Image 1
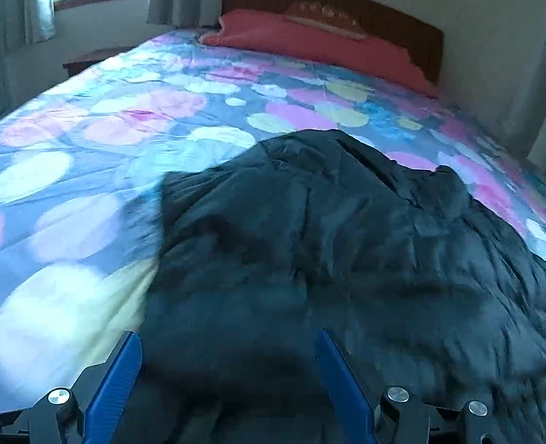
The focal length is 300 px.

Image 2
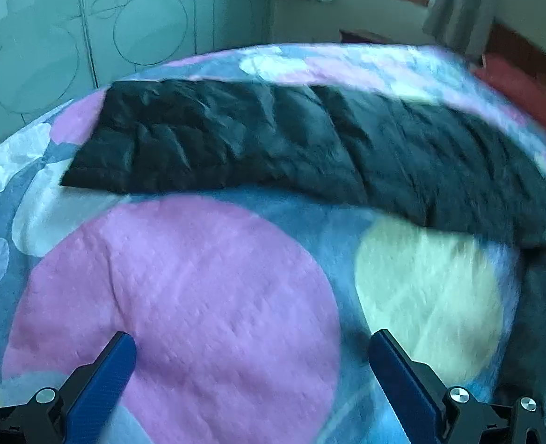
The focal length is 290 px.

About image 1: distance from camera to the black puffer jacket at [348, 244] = 0.189 metres
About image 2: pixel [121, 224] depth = 0.125 metres
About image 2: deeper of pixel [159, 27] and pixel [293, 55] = Pixel [159, 27]
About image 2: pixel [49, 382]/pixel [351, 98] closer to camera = Pixel [49, 382]
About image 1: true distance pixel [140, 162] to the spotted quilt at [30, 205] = 0.120 metres
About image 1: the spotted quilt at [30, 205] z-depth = 0.203 metres
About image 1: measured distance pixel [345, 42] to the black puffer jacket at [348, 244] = 1.161 metres
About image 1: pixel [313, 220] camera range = 0.198 metres
